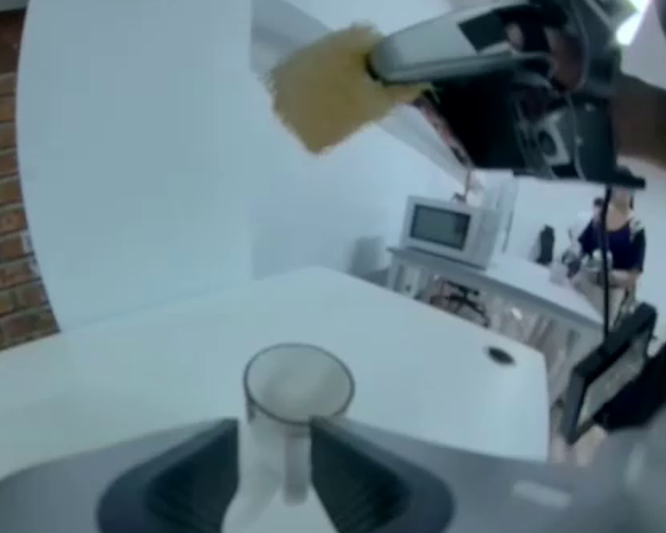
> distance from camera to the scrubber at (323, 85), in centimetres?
Around 11.3 cm
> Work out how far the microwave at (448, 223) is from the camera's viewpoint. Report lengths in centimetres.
Around 113.7 cm
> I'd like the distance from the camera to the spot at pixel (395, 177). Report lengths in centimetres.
Around 140.2 cm
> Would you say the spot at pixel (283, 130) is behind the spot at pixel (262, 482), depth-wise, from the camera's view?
Yes
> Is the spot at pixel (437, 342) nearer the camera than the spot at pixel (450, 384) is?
No
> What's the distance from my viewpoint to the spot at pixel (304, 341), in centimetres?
Around 35.8 cm
